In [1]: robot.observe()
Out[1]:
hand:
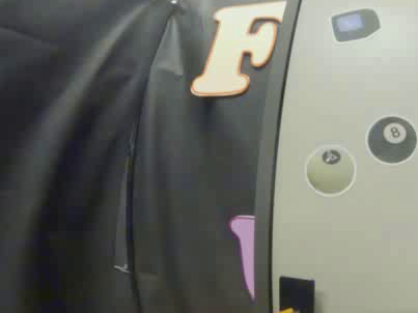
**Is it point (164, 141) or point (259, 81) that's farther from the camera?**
Point (164, 141)

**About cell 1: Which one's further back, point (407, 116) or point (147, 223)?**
Point (147, 223)

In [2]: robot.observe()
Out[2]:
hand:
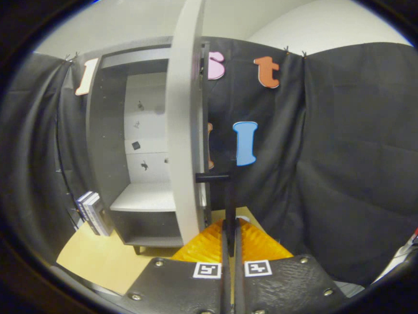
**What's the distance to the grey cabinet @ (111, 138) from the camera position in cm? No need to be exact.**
57 cm

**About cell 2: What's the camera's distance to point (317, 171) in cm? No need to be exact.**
80 cm

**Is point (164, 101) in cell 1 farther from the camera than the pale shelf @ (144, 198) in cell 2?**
Yes

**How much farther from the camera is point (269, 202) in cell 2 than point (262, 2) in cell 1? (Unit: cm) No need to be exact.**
17 cm

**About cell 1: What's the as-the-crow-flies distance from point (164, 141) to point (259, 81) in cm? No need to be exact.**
31 cm

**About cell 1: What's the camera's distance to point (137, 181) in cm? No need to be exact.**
95 cm

